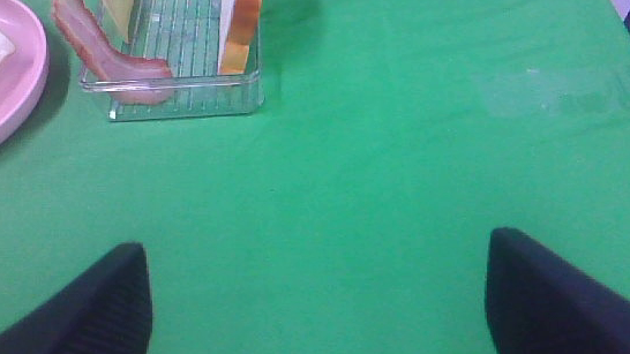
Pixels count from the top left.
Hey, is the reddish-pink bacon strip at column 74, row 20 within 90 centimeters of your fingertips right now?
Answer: yes
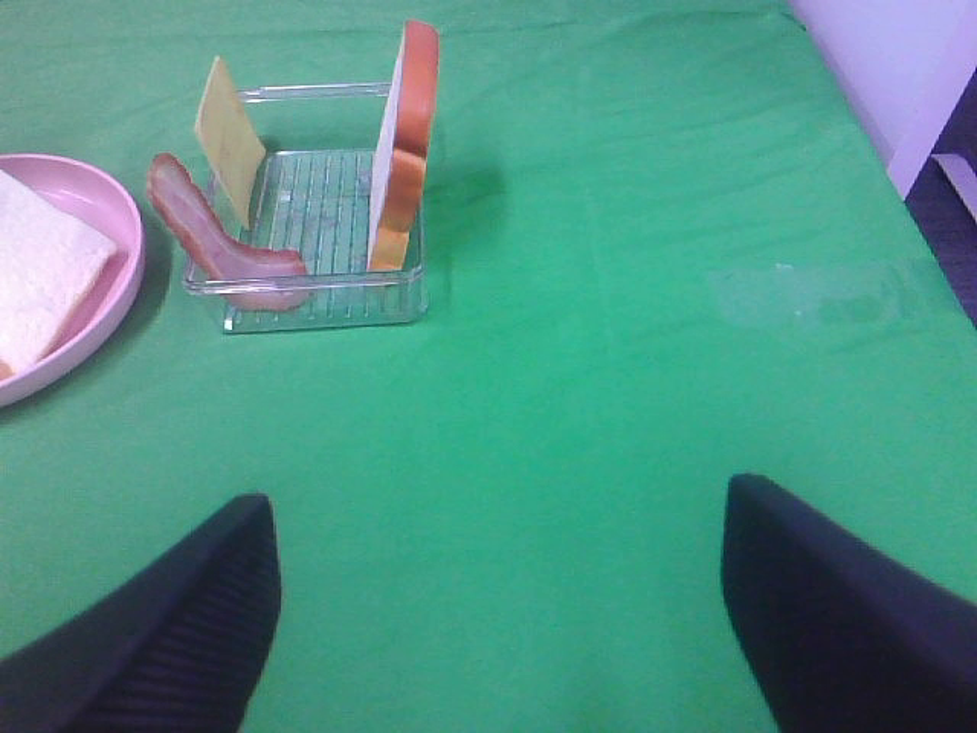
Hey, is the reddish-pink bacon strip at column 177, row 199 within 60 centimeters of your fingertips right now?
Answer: yes
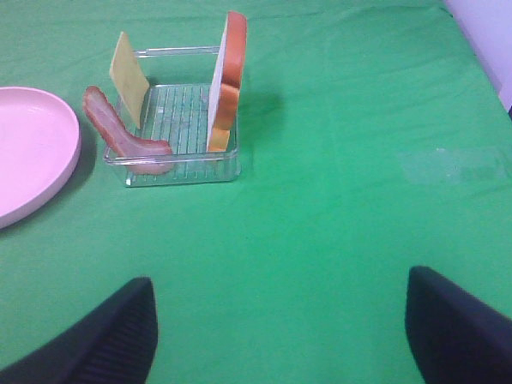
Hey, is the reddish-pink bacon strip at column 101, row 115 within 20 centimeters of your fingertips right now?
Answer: no
